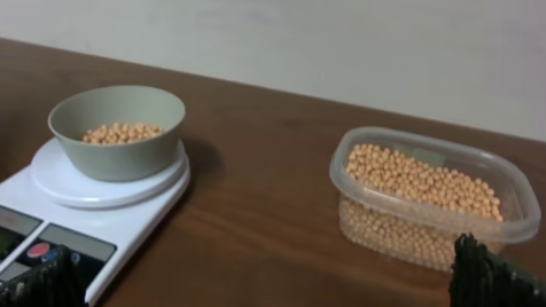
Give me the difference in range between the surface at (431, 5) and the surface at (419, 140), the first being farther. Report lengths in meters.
0.132 m.
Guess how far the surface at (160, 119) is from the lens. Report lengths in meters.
0.386 m.
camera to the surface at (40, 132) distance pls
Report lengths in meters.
0.478 m.
